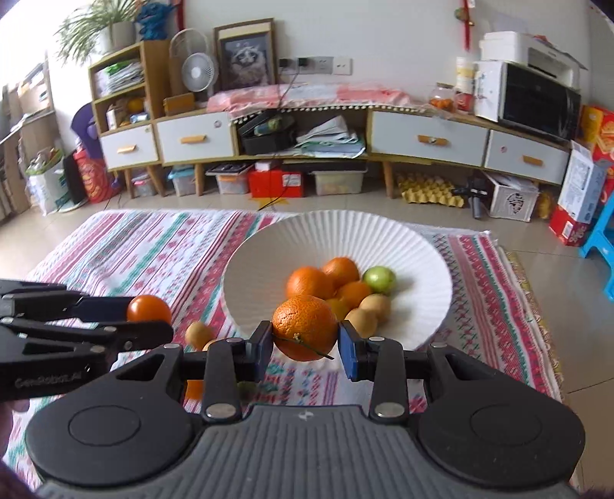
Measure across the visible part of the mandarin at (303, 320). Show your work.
Physical size ≈ 3.3 cm
Opposite edges: (299, 295), (311, 360)
Size in the image = √((311 − 299)² + (360 − 295)²) = 66 px
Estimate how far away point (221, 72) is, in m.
1.103
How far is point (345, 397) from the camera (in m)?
0.199
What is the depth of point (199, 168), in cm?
119.7
